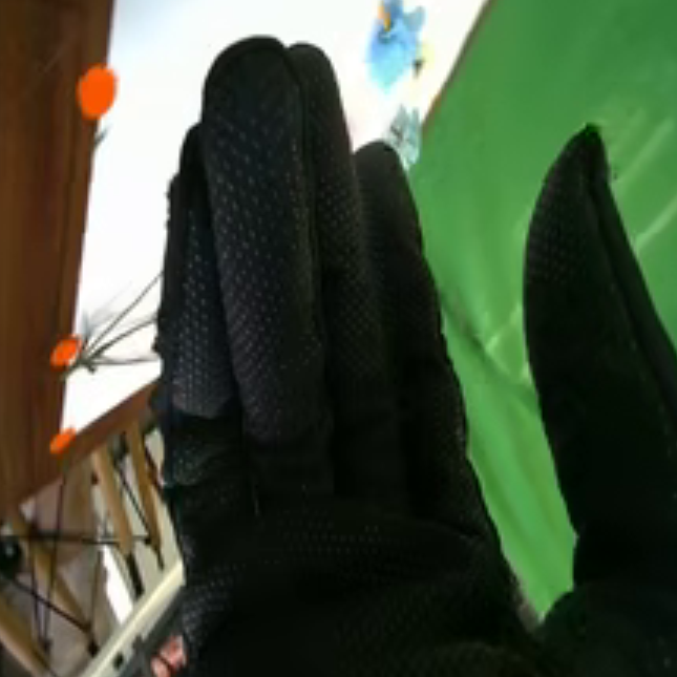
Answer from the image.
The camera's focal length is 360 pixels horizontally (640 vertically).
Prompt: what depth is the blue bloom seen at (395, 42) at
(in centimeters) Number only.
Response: 25.1

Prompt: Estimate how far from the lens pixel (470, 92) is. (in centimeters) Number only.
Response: 124.2

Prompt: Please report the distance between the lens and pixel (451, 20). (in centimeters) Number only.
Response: 36.6

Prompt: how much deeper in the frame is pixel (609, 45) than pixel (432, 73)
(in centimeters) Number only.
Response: 63.0

